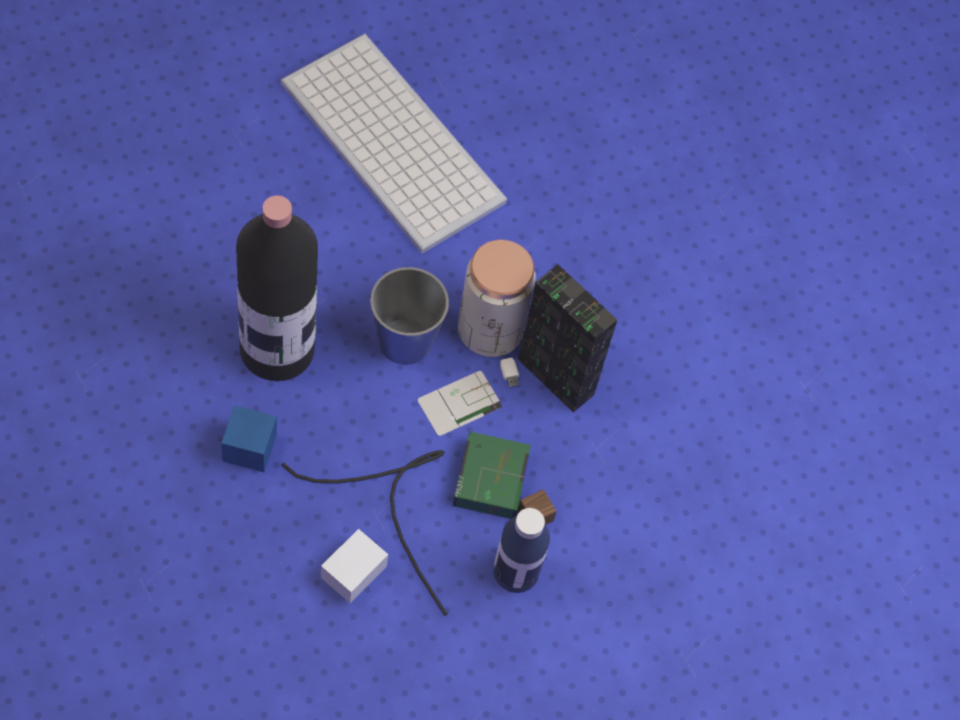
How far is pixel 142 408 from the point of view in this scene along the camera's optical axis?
231.3cm

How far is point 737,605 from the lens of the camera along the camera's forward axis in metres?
2.265

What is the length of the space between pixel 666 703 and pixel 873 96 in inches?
34.81

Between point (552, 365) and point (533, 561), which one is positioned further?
point (552, 365)

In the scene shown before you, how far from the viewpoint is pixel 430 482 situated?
7.552ft

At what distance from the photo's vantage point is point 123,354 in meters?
2.343

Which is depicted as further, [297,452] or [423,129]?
[423,129]

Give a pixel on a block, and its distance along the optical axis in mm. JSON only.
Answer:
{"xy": [354, 566], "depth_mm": 2208}

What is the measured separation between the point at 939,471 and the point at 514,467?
0.508 m

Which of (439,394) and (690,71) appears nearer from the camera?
(439,394)

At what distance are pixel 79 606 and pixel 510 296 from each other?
58.6 centimetres

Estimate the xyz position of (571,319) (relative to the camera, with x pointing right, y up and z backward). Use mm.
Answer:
(101, 45, -2212)

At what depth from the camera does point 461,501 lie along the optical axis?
2274mm

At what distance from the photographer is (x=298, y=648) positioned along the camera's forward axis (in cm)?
219.5

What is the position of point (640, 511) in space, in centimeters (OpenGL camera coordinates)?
(18.5, -17.4, -230.8)

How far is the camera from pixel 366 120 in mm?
2506

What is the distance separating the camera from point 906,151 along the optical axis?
257.8 cm

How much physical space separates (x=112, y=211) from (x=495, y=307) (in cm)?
50.3
